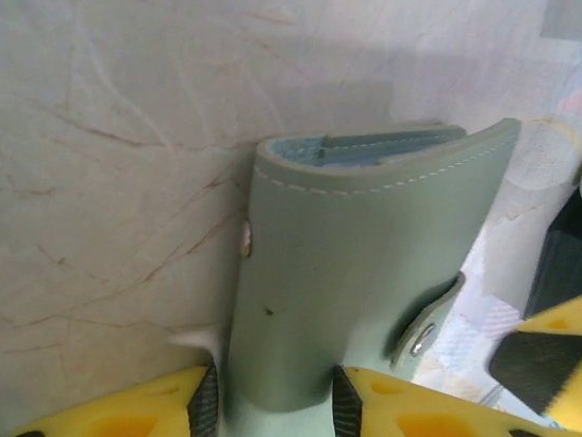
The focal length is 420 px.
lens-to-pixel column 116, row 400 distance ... 70 mm
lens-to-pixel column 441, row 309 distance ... 106 mm
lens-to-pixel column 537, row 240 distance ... 289 mm
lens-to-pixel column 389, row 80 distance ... 90 mm
